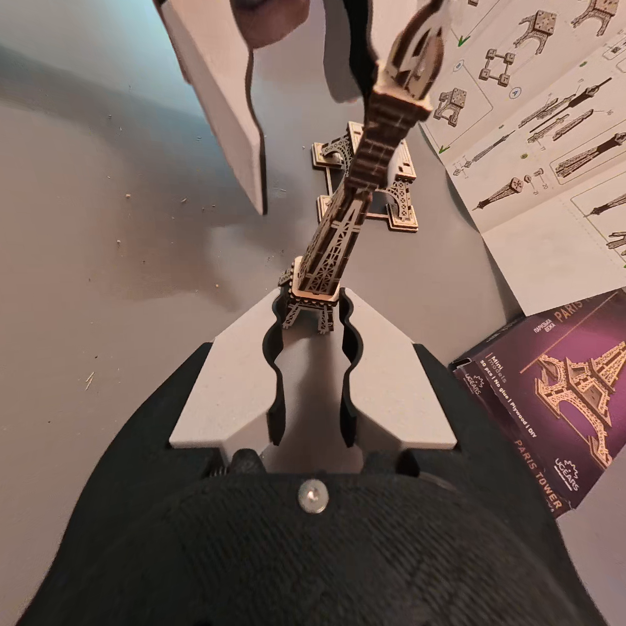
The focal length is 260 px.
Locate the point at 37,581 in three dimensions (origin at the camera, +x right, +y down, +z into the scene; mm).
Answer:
(-107, 105, 102)

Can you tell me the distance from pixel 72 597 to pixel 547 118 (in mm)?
336

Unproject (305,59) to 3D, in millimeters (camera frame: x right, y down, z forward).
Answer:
(-8, -273, 283)

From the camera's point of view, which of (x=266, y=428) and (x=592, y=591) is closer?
(x=266, y=428)

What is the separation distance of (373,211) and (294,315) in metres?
0.12

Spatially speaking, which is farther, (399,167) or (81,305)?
(399,167)

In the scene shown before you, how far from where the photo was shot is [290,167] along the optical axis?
218mm

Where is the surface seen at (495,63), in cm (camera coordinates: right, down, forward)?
(15.9, -21.8, 22.9)

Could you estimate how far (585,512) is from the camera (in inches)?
6.28

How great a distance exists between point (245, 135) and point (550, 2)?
0.964ft

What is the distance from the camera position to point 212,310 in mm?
158

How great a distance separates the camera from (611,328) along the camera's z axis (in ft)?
0.66

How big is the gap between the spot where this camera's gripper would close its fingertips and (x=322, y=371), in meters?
0.05

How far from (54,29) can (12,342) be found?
0.896 ft

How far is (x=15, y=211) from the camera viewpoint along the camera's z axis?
0.15 meters

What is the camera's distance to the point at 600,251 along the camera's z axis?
0.18 meters

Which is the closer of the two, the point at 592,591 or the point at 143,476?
the point at 143,476

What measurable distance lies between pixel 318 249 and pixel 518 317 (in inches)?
7.47

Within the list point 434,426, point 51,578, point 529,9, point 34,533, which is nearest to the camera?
point 51,578

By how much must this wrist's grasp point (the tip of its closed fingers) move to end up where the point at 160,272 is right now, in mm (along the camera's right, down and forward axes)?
(-93, -10, 8)

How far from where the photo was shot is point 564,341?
185 millimetres

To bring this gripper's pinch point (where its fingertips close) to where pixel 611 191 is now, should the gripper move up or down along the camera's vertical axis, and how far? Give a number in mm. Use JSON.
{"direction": "up", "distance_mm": 70}

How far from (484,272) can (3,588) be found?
12.51 inches

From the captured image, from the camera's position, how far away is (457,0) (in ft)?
0.78

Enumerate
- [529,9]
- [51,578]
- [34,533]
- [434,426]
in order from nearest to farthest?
[51,578]
[434,426]
[34,533]
[529,9]

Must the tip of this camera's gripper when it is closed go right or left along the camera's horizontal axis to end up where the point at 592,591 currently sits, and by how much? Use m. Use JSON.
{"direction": "right", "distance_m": 0.153}

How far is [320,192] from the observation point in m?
0.21
